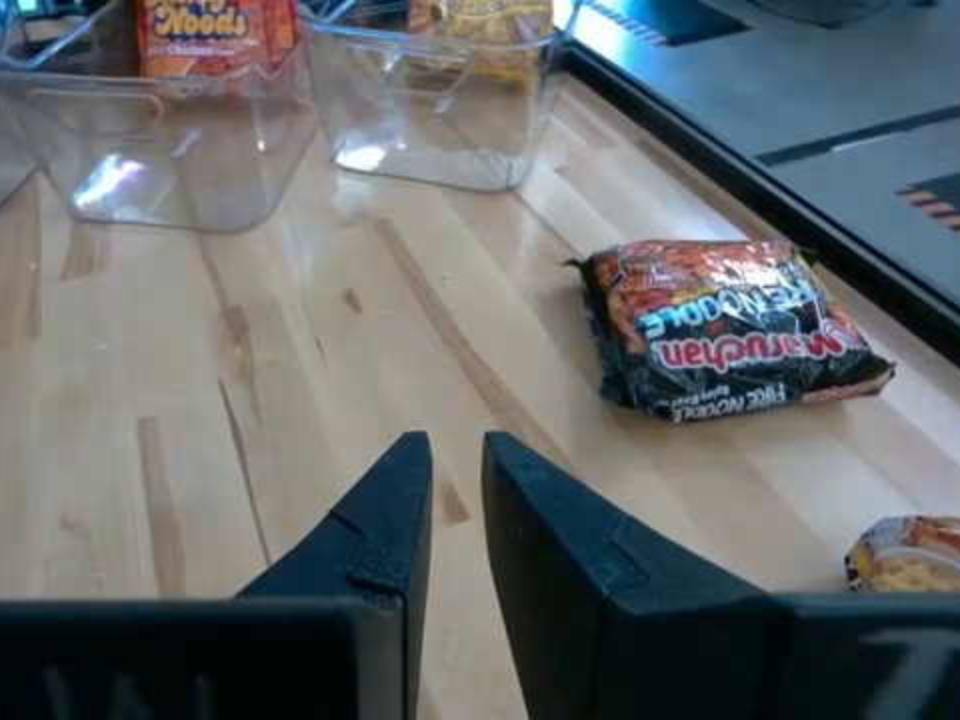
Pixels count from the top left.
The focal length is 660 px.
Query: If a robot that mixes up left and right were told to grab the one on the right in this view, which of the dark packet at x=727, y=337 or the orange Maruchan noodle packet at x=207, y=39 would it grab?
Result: The orange Maruchan noodle packet
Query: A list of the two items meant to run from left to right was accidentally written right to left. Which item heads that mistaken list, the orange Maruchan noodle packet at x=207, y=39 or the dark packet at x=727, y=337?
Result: The dark packet
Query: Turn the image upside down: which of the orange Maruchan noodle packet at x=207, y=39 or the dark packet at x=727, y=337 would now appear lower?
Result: The orange Maruchan noodle packet
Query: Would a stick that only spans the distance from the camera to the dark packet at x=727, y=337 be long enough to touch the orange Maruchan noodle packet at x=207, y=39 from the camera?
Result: No
